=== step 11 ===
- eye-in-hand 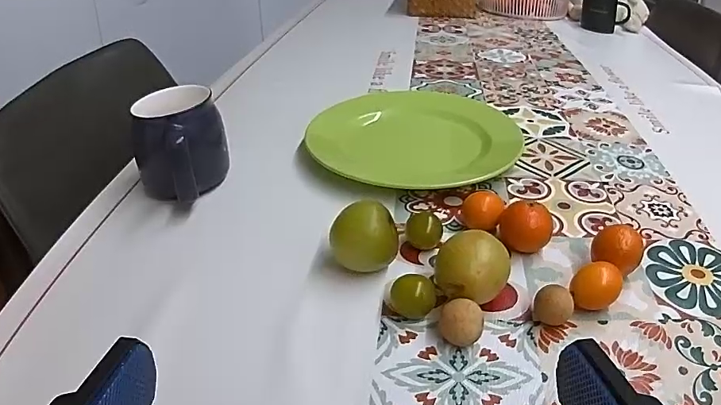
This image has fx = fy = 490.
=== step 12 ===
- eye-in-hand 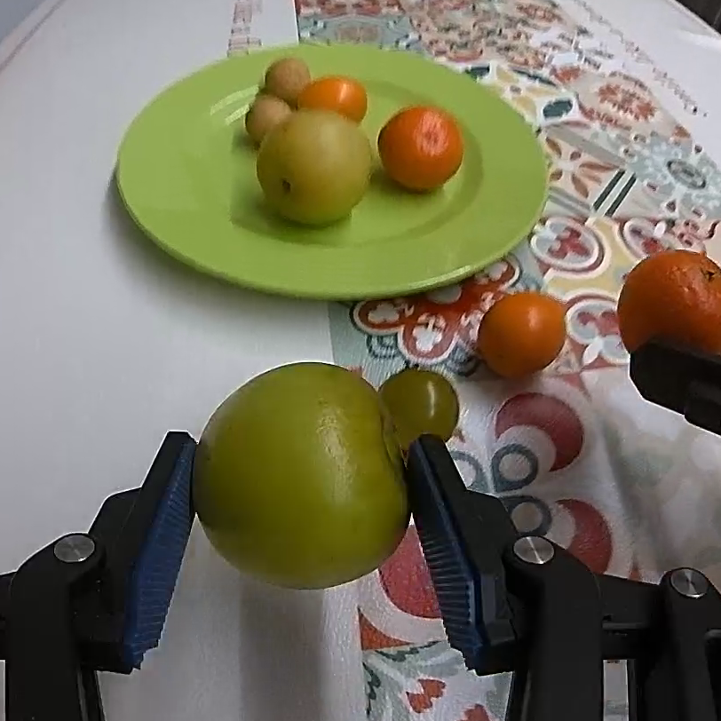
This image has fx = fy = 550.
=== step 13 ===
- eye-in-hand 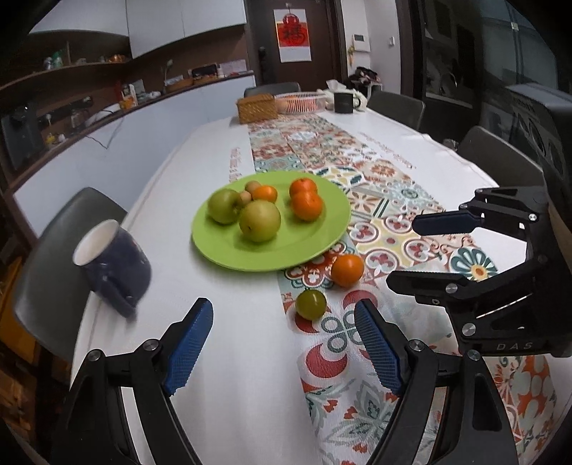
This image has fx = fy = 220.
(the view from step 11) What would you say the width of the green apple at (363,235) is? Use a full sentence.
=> For the green apple at (363,235), the width is 1.9 inches.
